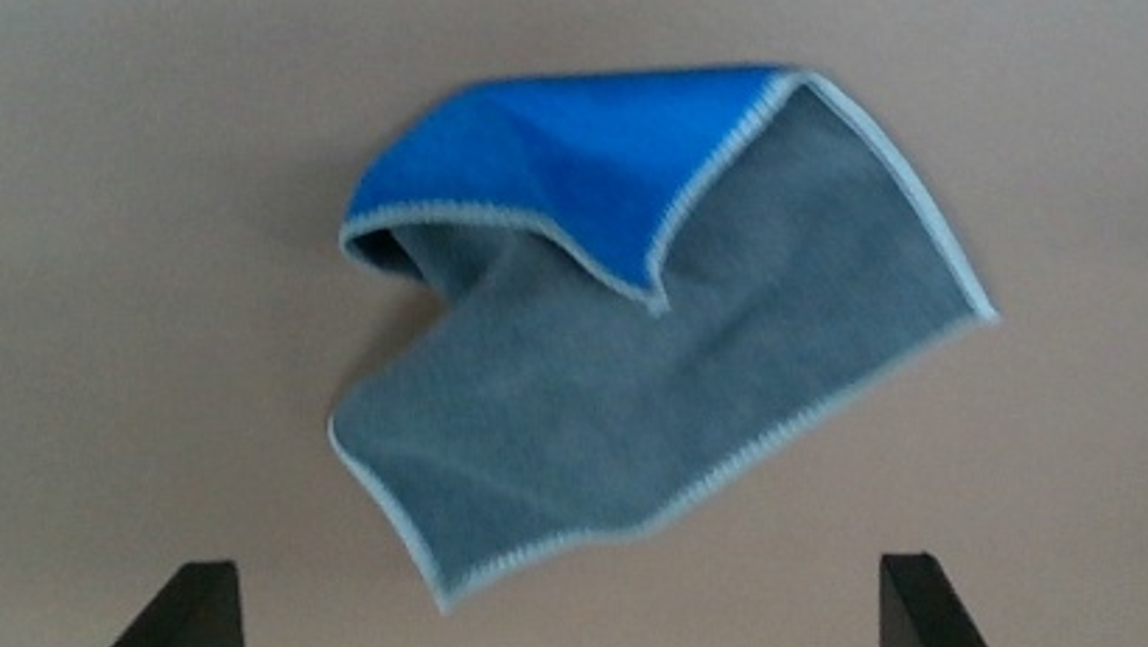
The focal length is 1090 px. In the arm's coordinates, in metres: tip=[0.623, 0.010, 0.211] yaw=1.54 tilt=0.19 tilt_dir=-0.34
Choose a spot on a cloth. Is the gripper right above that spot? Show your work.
Cloth: at (681, 259)
Spot straight below the gripper: (631, 186)
Error right in the image ≈ 0.016 m
Error up in the image ≈ -0.026 m
Image right, in the arm's axes = (cos(yaw), sin(yaw)) = (cos(1.54), sin(1.54)) = (0.031, 1.000)
Image up, in the arm's axes = (-sin(yaw), cos(yaw)) = (-1.000, 0.031)
Move = error right * image right + error up * image up = 0.016 * (0.031, 1.000) + (-0.026) * (-1.000, 0.031) = (0.026, 0.015) m
Target = tip + move = (0.623, 0.010) + (0.026, 0.015) = (0.649, 0.025) m
Distance to move = sqrt(0.026^2 + 0.015^2) = 0.030 m
Lined up (within 0.02 m)? 0.030 >= 0.02, so no
